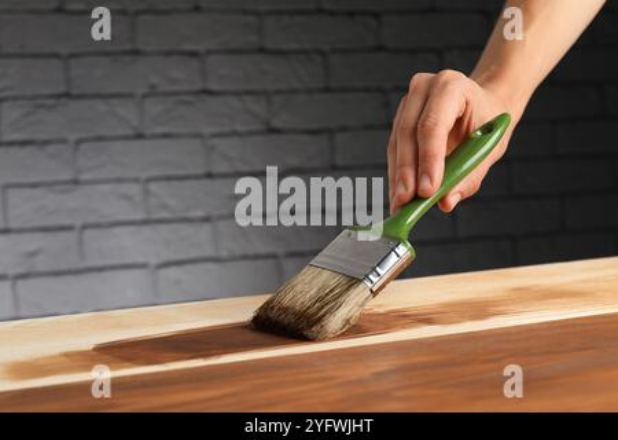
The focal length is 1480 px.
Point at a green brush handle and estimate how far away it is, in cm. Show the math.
Location: (451, 175)
Edge pixels: (389, 235), (508, 114)
Span in the image = sqrt((508 - 389)^2 + (235 - 114)^2) = 170 px
Physical span ≈ 11.6 cm
Distance from the camera = focal length * physical span / span in the image = 1480 * 11.6 / 170 = 101.0 cm
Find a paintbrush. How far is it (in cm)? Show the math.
Location: (364, 256)
Edge pixels: (282, 333), (510, 121)
Span in the image = sqrt((510 - 282)^2 + (333 - 121)^2) = 311 px
Physical span ≈ 20.3 cm
Distance from the camera = focal length * physical span / span in the image = 1480 * 20.3 / 311 = 96.6 cm
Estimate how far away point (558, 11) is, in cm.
118.7
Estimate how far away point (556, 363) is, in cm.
85.9
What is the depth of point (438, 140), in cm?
102.8
